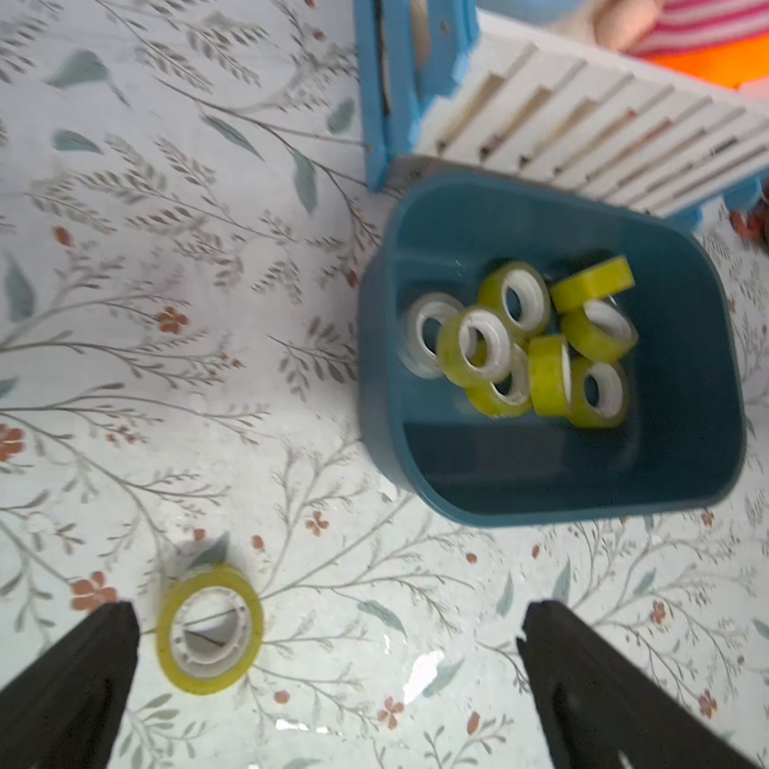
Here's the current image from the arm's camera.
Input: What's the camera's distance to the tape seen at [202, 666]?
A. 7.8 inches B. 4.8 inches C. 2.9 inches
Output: A
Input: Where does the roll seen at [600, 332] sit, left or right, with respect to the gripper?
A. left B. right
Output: B
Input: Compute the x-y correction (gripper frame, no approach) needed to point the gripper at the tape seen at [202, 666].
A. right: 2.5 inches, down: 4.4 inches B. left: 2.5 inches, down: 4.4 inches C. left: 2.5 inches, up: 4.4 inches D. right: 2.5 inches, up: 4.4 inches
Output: B
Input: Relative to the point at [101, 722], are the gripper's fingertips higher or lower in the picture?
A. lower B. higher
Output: B
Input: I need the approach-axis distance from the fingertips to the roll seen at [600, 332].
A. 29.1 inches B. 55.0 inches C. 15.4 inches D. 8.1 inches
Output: D
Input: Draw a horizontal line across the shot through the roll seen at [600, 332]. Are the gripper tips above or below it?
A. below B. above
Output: A
